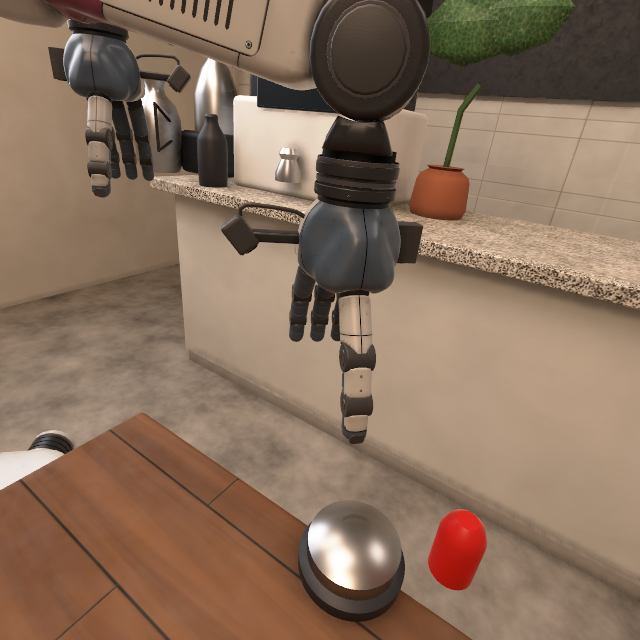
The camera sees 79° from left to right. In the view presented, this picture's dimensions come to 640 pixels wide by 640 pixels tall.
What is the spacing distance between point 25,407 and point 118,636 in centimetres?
182.2

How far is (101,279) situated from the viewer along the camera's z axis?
2984 mm

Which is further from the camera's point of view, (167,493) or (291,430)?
(291,430)

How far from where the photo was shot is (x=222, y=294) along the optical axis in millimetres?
1861

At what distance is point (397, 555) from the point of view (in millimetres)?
347

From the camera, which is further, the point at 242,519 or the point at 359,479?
the point at 359,479

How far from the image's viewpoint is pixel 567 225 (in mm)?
2450

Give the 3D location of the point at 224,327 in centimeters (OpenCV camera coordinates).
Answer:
(-47.5, 3.7, 193.5)

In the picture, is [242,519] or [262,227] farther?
[262,227]

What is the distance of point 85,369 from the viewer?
2002 mm

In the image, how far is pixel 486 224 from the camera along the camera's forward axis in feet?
4.815

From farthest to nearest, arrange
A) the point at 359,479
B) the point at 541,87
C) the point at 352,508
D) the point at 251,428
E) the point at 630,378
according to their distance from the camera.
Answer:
1. the point at 541,87
2. the point at 251,428
3. the point at 359,479
4. the point at 630,378
5. the point at 352,508

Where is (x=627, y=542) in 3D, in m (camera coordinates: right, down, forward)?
(0.935, 0.677, 1.182)

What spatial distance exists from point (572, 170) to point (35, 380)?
3176 mm

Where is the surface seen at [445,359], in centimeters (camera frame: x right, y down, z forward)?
(42.7, 13.4, 132.2)

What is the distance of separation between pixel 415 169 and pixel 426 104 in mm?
1337

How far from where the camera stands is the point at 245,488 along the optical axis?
1.434 ft

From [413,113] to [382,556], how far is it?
157.1 cm

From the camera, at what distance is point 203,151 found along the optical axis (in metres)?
1.603

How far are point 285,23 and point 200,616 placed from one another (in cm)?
43.5

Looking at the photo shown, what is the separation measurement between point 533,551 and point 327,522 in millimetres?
1337

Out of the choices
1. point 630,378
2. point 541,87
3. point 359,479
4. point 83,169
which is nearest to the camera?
point 630,378

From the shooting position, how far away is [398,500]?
145.5 cm
